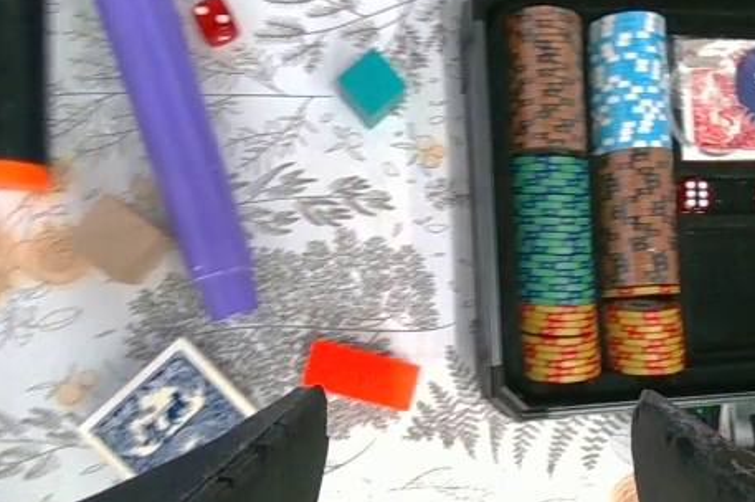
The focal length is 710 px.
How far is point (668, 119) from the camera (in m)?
0.356
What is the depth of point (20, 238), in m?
0.342
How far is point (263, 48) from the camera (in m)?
0.363
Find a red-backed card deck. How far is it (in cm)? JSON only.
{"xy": [716, 116], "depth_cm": 37.3}
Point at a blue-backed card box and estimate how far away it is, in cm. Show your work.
Pixel: (166, 405)
Edges: (113, 466), (219, 371)
Size in the image = sqrt((219 - 113)^2 + (466 - 371)^2) = 142 px
Actual size: about 6.5 cm
Distance from the camera = focal length * actual size / size in the image = 710 * 6.5 / 142 = 32.5 cm
